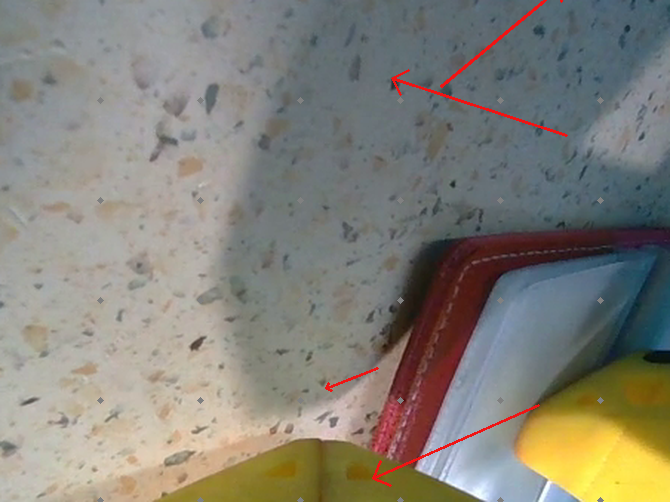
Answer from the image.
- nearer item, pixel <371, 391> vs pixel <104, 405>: pixel <104, 405>
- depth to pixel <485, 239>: 3.8 in
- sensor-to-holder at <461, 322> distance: 4.0 in
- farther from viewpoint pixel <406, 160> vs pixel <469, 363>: pixel <469, 363>
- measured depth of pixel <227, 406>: 3.3 in
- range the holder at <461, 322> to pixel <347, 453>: 1.3 in
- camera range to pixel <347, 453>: 3.3 in
